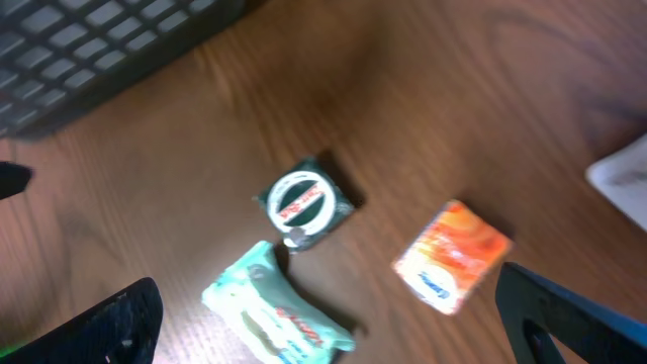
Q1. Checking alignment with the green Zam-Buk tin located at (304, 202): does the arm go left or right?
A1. left

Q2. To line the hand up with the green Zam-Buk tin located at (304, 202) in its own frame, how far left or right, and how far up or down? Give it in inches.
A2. left by 0.6 inches, then down by 2.5 inches

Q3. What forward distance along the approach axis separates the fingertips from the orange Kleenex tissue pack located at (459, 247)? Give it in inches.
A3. approx. 5.2 inches

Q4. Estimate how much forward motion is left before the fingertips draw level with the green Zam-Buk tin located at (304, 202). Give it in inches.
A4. approx. 6.9 inches

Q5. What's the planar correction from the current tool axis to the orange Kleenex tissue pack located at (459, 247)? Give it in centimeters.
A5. right by 10.3 centimeters, then down by 7.6 centimeters

